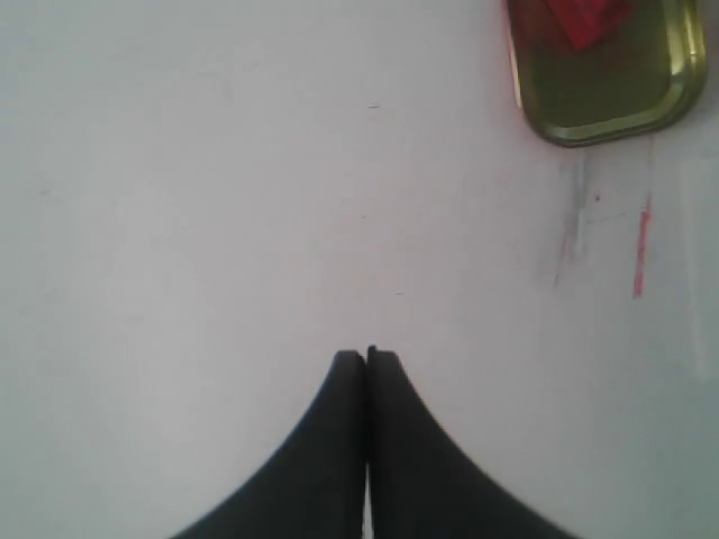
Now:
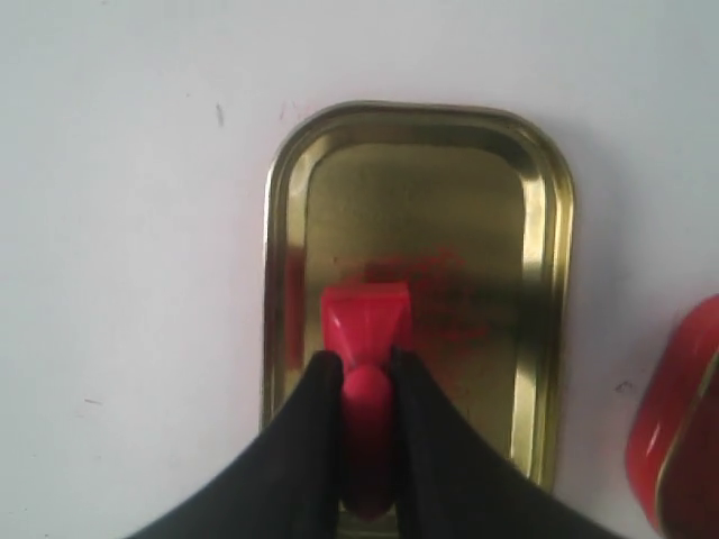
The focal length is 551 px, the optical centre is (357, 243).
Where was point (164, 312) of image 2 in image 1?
[402, 29]
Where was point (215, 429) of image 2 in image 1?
[457, 102]
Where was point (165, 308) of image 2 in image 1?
[402, 25]
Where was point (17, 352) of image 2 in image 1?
[310, 86]
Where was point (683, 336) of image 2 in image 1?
out of view
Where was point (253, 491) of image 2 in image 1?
on the gripper
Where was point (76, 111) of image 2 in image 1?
out of view
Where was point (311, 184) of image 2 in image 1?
out of view
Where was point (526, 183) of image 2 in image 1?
out of view
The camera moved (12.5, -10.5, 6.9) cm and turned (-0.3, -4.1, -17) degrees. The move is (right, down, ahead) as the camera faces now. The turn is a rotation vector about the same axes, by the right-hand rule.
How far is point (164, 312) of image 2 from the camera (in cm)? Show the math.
Same point in image 1: (402, 29)
Lens distortion: small
Without the rotation = (402, 29) rotated by (0.3, 4.1, 17) degrees = (504, 52)
Shift in x = 504 - 164 = 340 px
Pixels from centre = 504 - 357 = 147 px
Depth = (focal length * move right - pixels from centre * move ahead) / shift = (551 * 12.5 - 147 * 6.9) / 340 = (6887.5 - 1014.3) / 340 = 5873.2 / 340 = 17.3 cm
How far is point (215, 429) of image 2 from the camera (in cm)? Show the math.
Same point in image 1: (457, 102)
Lens distortion: small
Without the rotation = (457, 102) rotated by (0.3, 4.1, 17) degrees = (536, 138)
Shift in x = 536 - 215 = 321 px
Pixels from centre = 536 - 357 = 179 px
Depth = (focal length * move right - pixels from centre * move ahead) / shift = (551 * 12.5 - 179 * 6.9) / 321 = (6887.5 - 1235.1) / 321 = 5652.4 / 321 = 17.6 cm
